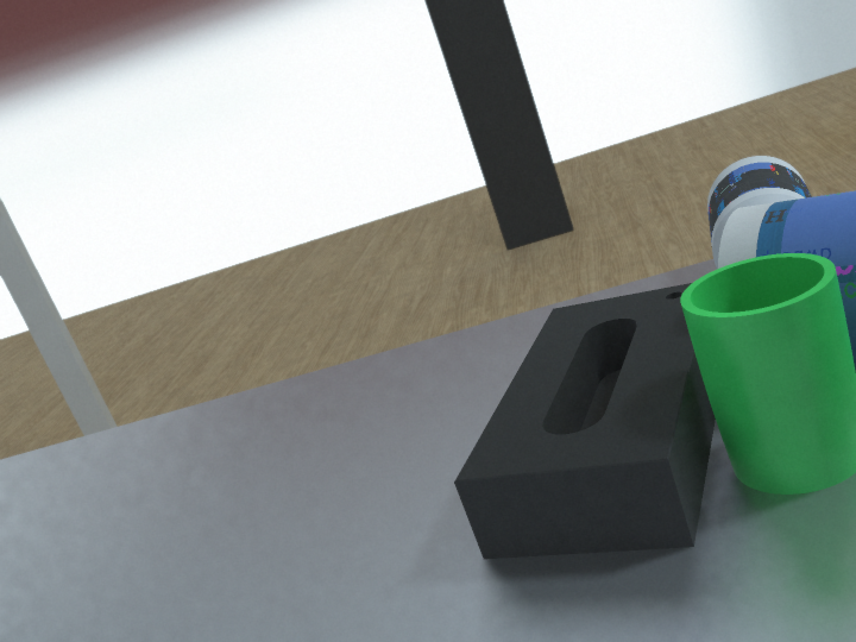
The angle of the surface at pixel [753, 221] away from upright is 74 deg.
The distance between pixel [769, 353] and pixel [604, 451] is 6.2cm.
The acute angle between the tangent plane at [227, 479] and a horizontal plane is 0 deg.
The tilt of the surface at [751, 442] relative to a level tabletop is 87 deg.
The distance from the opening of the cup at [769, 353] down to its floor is 6.2cm.
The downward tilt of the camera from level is 18 deg.
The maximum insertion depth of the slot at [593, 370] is 2.5cm.
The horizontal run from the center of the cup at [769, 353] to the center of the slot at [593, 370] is 7.6cm.
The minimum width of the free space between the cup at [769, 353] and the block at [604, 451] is 0.7cm.
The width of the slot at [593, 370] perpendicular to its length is 2.4cm.
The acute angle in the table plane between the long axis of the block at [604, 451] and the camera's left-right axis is 68 deg.
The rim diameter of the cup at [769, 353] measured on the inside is 4.3cm.
